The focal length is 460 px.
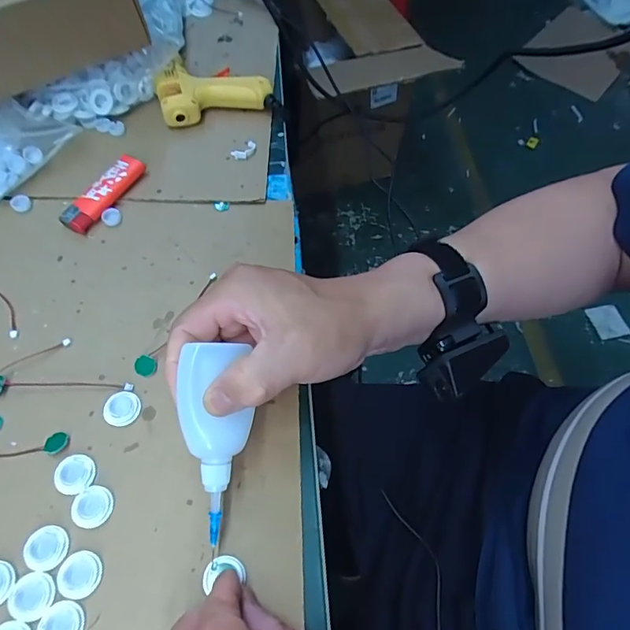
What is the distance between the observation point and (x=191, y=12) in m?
0.529

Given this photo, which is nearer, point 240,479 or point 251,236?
point 240,479

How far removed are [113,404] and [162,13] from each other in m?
0.400

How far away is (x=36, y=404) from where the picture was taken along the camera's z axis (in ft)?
0.993

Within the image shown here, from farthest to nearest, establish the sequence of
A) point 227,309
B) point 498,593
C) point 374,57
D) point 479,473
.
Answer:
point 374,57, point 479,473, point 498,593, point 227,309

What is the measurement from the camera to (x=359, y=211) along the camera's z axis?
1.363m

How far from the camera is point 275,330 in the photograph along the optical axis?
24.5 centimetres

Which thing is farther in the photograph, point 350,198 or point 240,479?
point 350,198

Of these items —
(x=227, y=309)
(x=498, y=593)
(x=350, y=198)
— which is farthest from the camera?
(x=350, y=198)

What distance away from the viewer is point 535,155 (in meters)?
1.545

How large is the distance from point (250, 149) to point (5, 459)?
1.010ft

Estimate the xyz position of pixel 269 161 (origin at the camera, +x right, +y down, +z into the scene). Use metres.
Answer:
(-0.041, -0.141, 0.423)

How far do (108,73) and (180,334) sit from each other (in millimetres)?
311

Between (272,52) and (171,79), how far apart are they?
0.460ft

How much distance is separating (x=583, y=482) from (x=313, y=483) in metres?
0.167

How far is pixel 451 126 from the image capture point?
1379mm

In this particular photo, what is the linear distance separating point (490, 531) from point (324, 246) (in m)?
0.986

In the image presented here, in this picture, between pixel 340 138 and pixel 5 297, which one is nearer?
pixel 5 297

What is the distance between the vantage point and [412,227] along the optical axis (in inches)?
52.21

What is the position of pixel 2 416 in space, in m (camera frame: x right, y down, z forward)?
(-0.201, 0.065, 0.297)

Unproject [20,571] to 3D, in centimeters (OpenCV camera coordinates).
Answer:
(-16.2, 14.1, 25.5)

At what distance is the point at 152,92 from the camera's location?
0.448 m

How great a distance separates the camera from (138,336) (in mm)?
332
